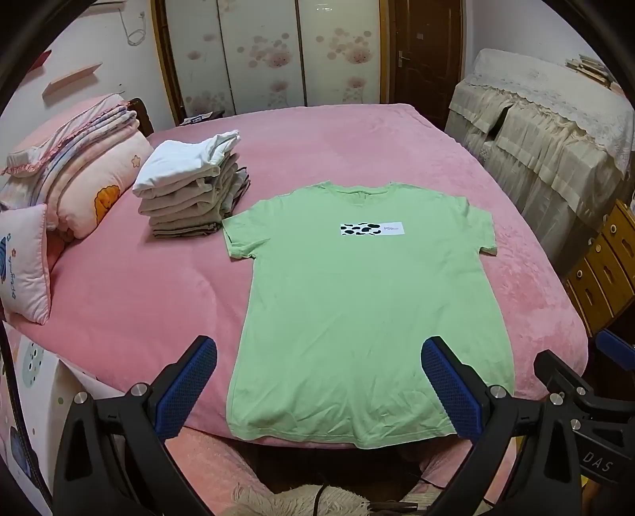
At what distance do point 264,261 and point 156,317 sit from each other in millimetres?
249

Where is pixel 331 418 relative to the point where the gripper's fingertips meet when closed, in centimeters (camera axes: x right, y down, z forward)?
(2.0, 17.1, 16.0)

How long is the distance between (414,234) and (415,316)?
0.196m

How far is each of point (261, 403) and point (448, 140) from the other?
1.120 metres

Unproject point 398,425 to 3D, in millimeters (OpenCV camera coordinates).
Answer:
(116, 223, 282)

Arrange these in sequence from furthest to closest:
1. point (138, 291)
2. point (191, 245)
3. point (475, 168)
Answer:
1. point (475, 168)
2. point (191, 245)
3. point (138, 291)

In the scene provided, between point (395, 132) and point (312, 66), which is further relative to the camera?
point (312, 66)

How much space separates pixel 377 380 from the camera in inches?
12.25

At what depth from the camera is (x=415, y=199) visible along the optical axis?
0.556 m

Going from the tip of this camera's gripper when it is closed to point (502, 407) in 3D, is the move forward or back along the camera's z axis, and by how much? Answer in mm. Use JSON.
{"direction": "back", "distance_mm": 77}

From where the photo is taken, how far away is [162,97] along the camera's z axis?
1.593 m

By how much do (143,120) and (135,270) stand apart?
1.711 metres

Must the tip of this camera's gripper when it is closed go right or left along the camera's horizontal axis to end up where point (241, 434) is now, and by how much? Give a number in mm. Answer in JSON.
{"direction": "left", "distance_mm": 111}

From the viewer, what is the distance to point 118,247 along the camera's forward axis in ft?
1.797

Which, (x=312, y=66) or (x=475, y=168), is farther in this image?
(x=312, y=66)

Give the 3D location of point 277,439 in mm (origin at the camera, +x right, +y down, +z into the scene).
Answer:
(-58, 252, 292)

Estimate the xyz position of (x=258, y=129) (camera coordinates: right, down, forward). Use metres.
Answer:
(-0.302, -0.723, 1.090)

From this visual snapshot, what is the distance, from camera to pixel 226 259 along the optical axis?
0.486 meters

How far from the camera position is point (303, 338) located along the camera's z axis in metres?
0.361

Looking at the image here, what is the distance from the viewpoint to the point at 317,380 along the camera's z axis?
0.318m

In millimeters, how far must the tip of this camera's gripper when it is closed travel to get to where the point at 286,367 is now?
235

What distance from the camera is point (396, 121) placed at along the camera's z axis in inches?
40.91

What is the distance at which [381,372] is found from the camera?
0.318 meters

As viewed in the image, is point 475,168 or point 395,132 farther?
point 395,132

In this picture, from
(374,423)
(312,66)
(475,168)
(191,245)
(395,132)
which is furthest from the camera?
(312,66)

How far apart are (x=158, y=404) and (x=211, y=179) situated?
0.523 metres

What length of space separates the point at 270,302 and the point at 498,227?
56.4 centimetres
